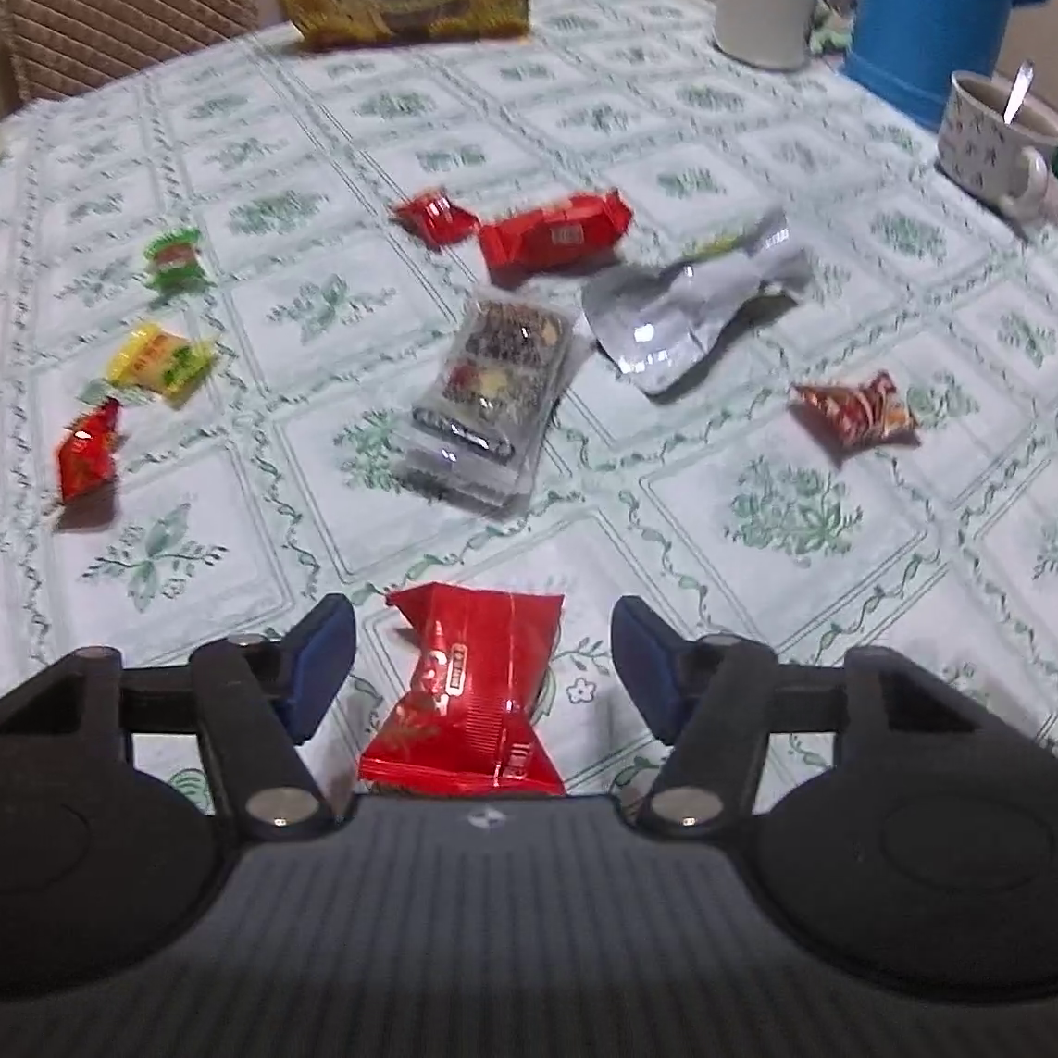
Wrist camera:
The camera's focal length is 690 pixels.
Q1. Is it false that the red snack packet near column 472, row 693 is closer to the camera than the red bar?
A1. No.

Q2. Comparing closeness to the camera, which of these claims is accurate: the red snack packet near column 472, row 693 is nearer or the red bar is nearer?
A2. The red snack packet is nearer.

